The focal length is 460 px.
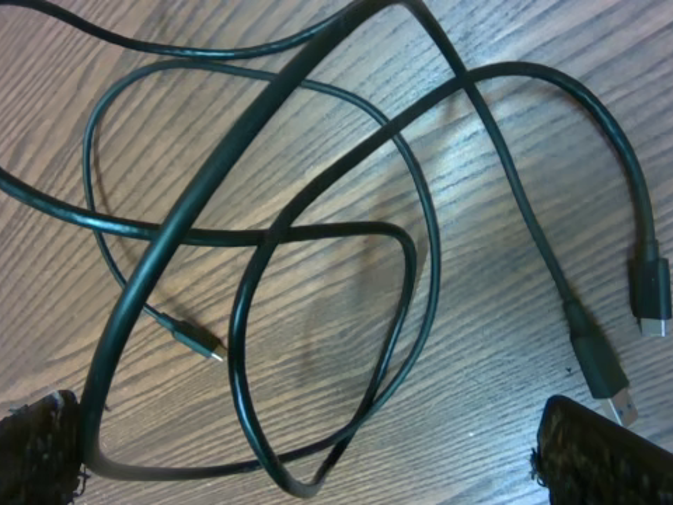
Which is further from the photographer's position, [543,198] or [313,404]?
[313,404]

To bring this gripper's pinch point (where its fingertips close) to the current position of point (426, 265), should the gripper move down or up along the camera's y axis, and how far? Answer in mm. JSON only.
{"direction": "up", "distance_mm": 29}

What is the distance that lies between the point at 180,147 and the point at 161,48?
0.161ft

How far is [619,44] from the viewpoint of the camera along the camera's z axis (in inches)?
6.53

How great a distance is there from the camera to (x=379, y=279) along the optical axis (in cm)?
21.1

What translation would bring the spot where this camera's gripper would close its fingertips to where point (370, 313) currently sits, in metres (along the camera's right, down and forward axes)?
(0.020, -0.006, 0.120)

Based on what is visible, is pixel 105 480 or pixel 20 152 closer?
pixel 20 152

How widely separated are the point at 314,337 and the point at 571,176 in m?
0.133

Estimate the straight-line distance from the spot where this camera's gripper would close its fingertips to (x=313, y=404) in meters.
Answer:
0.146

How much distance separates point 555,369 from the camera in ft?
0.634

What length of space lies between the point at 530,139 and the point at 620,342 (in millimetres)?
88

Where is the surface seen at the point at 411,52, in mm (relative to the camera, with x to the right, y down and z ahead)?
(31, -83, 188)

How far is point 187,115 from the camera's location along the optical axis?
0.227 m

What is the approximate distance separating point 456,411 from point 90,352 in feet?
0.723

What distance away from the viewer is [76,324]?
0.279 m

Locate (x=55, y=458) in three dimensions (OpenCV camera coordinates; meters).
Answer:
(-0.050, 0.036, 0.078)

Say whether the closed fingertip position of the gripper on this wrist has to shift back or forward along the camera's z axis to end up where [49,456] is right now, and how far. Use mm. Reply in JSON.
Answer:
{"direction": "back", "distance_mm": 18}

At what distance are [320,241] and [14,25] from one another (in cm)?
22.1

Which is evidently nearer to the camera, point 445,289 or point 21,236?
point 445,289

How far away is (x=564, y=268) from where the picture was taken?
185mm

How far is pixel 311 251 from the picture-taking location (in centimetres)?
21.9

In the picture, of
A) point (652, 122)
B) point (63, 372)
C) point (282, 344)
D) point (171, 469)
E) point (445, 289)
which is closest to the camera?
point (652, 122)

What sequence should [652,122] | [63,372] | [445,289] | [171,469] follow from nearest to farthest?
[652,122]
[445,289]
[171,469]
[63,372]

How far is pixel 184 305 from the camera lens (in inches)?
9.80

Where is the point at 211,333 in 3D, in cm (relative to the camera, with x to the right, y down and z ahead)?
(-6.9, 4.4, 24.6)

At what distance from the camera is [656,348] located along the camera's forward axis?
180 millimetres

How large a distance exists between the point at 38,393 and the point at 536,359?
31.2 cm
